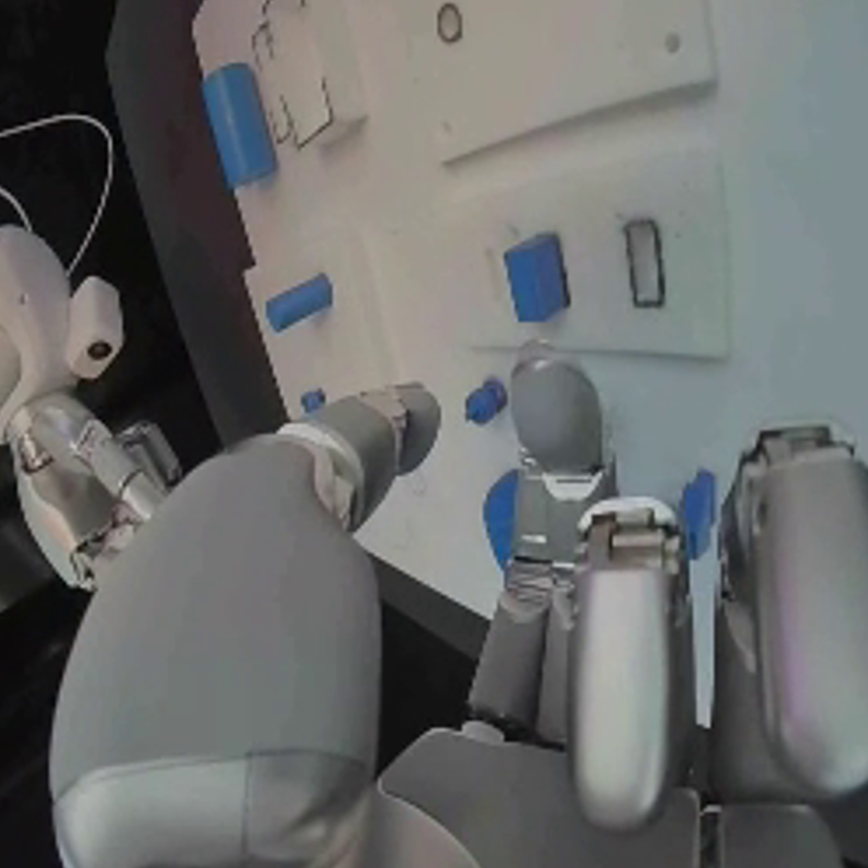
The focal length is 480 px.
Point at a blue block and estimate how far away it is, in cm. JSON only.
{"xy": [232, 96], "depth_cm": 23.8}
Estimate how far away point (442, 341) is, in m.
0.232
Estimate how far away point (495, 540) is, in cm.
24.2
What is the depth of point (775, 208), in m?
0.110
